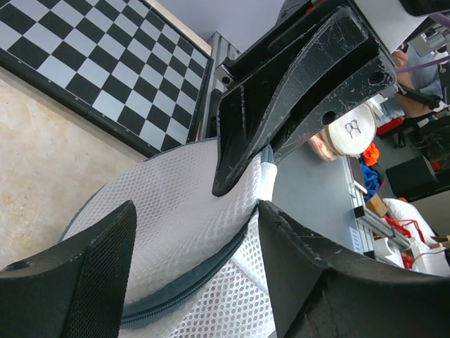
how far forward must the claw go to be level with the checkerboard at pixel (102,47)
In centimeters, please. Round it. That'd be 34 cm.
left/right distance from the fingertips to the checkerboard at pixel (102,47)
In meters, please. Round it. Something like 0.14 m left.
